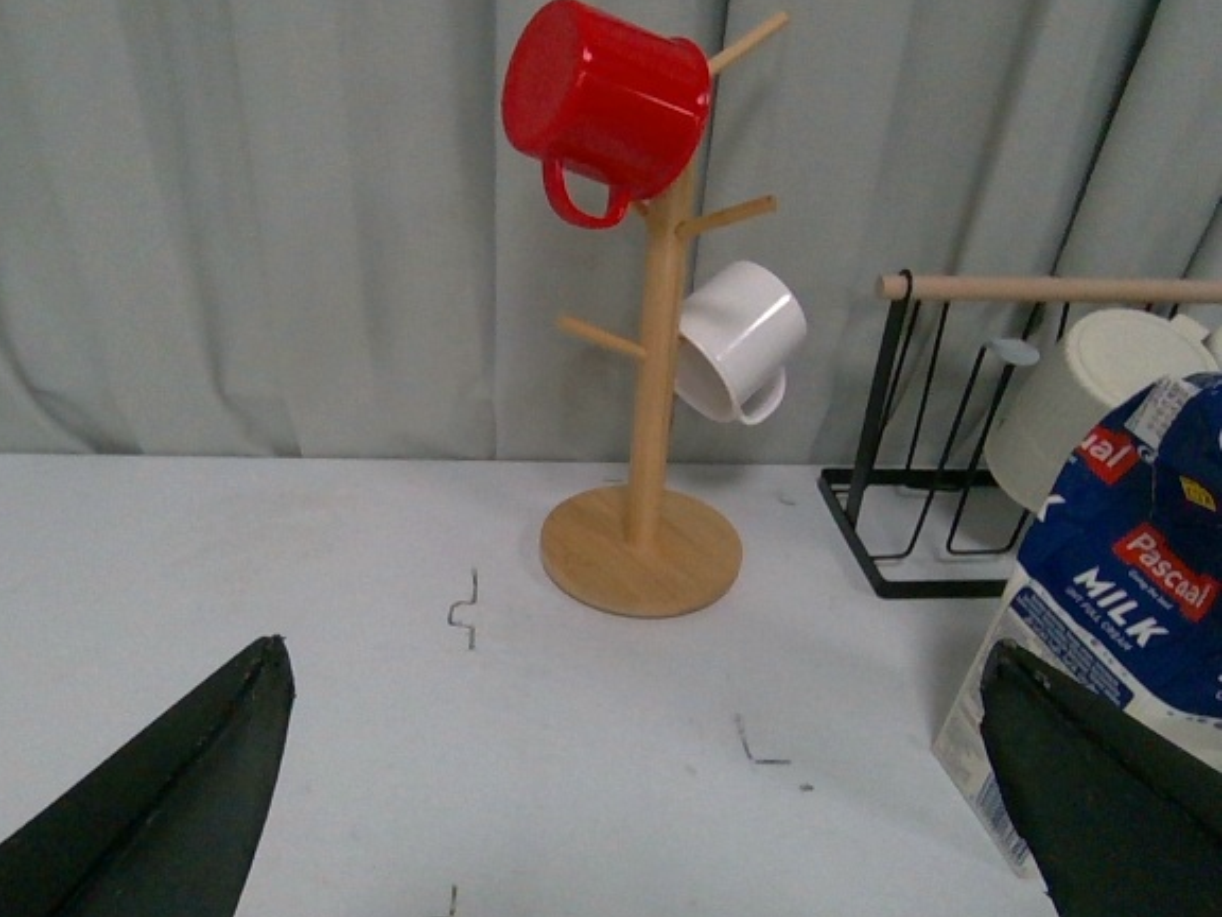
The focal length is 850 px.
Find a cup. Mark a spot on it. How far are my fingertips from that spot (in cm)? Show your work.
Where the fingertips would meet: pixel (617, 646), depth ≈ 10.2 cm
Cup: pixel (743, 325), depth ≈ 46.6 cm
Forward = object depth - fingertip depth = 46.6 - 10.2 = 36.4 cm
Right of the fingertips ≈ 10.1 cm
Down from the fingertips ≈ -9.9 cm
Straight-line distance = √(forward² + right² + down²) = √(36.4² + 10.1² + (-9.9)²) = 39.1 cm
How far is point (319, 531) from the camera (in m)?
0.561
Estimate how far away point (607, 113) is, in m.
0.353
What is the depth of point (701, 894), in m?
0.347
